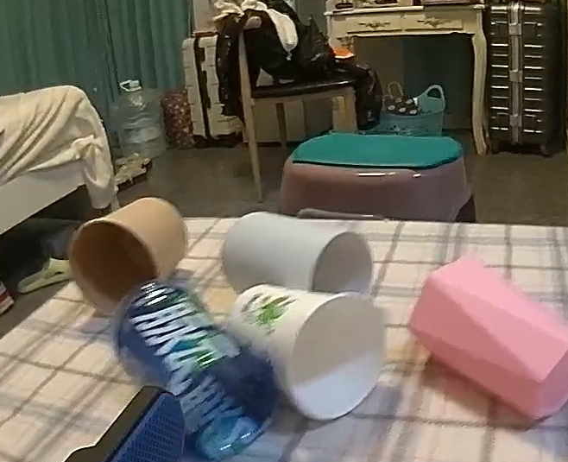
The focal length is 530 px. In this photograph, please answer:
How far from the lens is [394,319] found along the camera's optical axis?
37.4 cm

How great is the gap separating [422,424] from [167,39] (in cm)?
355.2

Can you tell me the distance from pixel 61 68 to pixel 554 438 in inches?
150.41

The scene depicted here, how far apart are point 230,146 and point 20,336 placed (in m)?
2.649

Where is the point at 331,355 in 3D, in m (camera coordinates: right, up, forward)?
(0.025, -0.068, 0.285)

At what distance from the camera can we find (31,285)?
5.560 feet

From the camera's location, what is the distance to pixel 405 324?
0.366 metres

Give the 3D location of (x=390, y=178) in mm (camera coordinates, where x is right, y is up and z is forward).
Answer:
(168, 84, 833)

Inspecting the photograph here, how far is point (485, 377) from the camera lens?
0.885 ft

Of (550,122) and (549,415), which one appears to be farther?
(550,122)

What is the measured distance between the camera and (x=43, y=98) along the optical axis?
5.534 ft

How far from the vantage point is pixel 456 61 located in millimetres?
2377

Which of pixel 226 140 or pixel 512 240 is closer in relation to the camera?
pixel 512 240

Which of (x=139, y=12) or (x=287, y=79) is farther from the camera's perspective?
(x=139, y=12)

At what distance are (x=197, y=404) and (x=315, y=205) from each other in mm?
678

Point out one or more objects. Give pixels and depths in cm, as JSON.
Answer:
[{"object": "brown cup", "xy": [127, 252], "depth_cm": 49.6}, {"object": "printed white cup", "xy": [320, 355], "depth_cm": 28.0}, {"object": "bottle", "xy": [197, 360], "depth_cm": 25.4}, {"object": "pink faceted cup", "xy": [498, 341], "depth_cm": 25.9}]

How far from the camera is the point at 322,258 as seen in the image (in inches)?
14.14

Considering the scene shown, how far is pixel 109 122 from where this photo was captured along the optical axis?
3.033 metres
